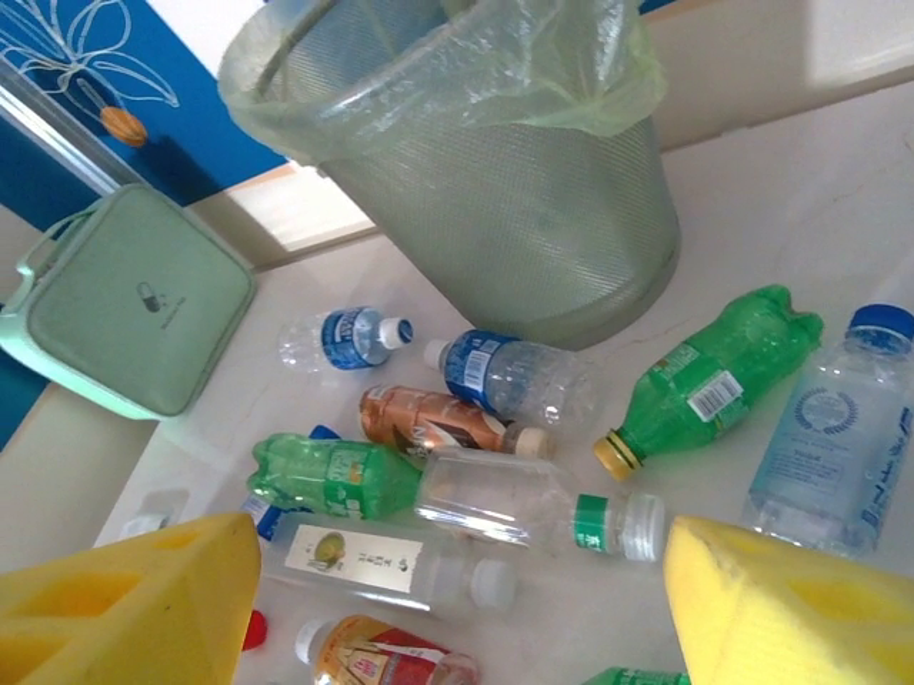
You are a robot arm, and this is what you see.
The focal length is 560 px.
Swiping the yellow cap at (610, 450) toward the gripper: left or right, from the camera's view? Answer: Left
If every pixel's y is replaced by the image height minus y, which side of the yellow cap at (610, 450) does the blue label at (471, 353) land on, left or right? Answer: Left
